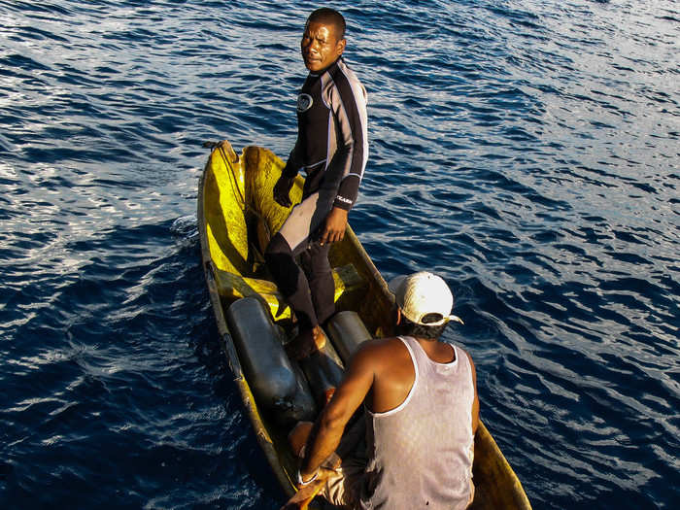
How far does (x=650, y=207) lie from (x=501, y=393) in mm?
6509

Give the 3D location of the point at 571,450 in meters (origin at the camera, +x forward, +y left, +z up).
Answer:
(6.69, -2.21, -1.86)

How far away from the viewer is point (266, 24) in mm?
19250

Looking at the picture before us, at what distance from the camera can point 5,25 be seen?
1563 cm

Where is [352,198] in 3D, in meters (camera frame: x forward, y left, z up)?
(5.99, -0.10, 0.48)

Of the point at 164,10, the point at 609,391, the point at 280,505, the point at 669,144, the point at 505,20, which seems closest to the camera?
the point at 280,505

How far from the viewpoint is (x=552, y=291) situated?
9305 millimetres

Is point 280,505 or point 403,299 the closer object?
point 403,299

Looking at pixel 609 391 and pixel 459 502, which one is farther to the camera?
pixel 609 391

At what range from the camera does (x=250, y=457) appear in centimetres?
606

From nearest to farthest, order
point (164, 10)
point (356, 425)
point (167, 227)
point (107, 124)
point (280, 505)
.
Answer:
point (356, 425) < point (280, 505) < point (167, 227) < point (107, 124) < point (164, 10)

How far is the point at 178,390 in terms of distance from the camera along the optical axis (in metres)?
6.72

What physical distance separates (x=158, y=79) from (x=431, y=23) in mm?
10220

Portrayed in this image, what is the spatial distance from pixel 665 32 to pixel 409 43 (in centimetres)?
1180

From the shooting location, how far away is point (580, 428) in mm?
6977

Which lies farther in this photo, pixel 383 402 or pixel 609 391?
pixel 609 391

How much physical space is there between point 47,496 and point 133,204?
5.30m

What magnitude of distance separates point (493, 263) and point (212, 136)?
18.8 ft

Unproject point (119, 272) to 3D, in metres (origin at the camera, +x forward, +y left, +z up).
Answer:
(8.42, 2.64, -0.21)

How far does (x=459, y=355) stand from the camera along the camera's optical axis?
413 cm

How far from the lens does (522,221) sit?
11.2 meters

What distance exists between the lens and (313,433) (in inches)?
170

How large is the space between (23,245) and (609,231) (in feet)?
27.8
